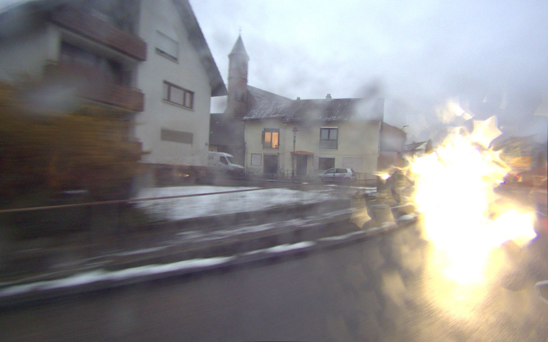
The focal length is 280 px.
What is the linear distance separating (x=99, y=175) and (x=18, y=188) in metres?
1.24

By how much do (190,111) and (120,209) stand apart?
15.2m

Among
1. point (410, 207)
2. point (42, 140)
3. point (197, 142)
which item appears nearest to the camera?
point (42, 140)

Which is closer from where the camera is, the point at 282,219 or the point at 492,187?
the point at 282,219

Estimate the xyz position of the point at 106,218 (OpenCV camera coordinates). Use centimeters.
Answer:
(-333, 85, 552)

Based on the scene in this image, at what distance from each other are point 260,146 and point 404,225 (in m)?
24.1

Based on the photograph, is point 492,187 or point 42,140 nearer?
point 42,140

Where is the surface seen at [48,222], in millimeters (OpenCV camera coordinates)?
(-4093, 847, 5046)

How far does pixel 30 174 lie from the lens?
15.5 feet

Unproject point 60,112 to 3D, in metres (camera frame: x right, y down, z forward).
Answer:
(-3.69, -1.01, 4.82)

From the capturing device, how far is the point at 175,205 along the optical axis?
23.2 feet

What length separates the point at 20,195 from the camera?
4845 mm

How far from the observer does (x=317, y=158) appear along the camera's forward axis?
93.8 feet

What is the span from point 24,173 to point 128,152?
5.40 feet

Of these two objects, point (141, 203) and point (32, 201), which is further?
point (141, 203)

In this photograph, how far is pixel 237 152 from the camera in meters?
32.0

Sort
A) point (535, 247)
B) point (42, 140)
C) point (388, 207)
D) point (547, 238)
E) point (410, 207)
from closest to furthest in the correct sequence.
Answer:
point (42, 140)
point (535, 247)
point (547, 238)
point (388, 207)
point (410, 207)

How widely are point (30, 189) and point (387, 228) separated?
26.5 feet

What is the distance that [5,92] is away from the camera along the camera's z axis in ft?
14.6

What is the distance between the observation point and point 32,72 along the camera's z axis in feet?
17.7

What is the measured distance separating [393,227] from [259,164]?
24.0 metres

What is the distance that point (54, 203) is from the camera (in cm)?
514

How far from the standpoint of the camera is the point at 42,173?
15.6 feet
